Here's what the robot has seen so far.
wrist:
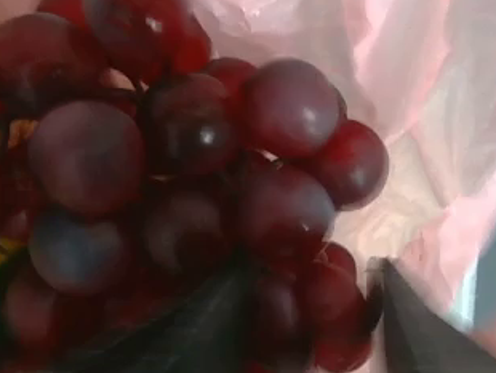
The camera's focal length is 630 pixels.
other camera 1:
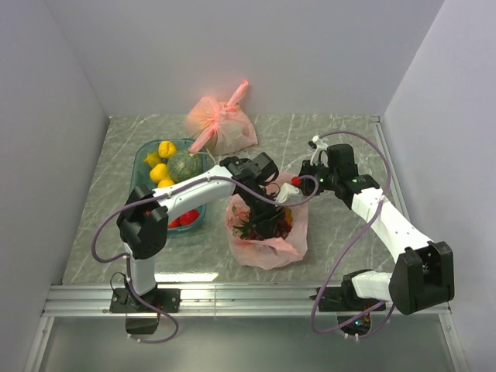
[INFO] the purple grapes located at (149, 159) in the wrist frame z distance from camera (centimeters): 14.6
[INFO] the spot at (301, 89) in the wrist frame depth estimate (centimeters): 14.3
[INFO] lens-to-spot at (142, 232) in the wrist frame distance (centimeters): 14.8
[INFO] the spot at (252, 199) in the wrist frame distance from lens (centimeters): 14.2
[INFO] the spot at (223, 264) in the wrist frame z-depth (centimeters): 14.0
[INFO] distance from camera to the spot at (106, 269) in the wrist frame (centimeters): 14.5
